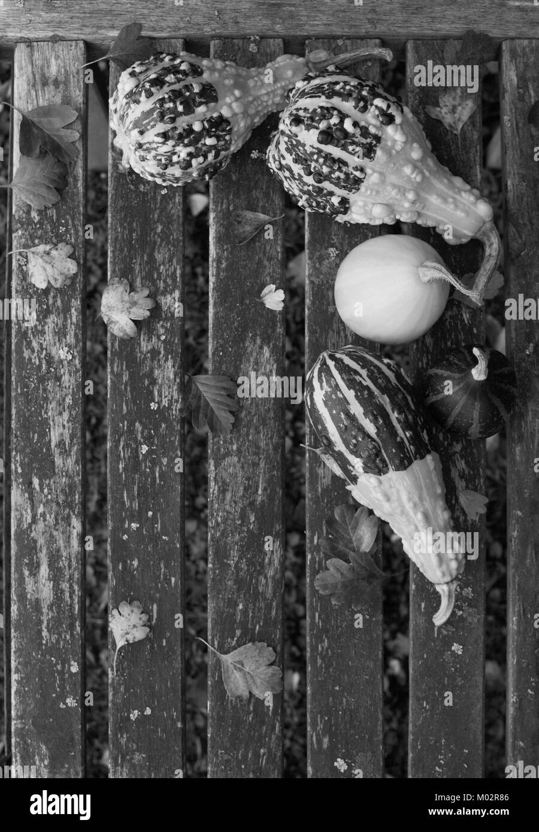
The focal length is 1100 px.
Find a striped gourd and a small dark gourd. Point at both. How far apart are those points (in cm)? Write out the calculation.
Striped gourd: pixel (385, 456), depth ≈ 64.0 cm
Small dark gourd: pixel (472, 391), depth ≈ 64.1 cm
Gap across the image ≈ 6.3 cm
Depth gap = 64.1 - 64.0 = 0.1 cm
Total distance = √(gap across the image² + depth gap²) = √(6.3² + 0.1²) = 6.3 cm
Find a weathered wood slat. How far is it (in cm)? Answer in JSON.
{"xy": [148, 479], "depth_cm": 68.9}
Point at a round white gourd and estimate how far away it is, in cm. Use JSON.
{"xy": [389, 290], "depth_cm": 64.0}
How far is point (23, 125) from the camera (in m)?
0.68
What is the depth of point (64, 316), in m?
0.69
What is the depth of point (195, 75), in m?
0.64
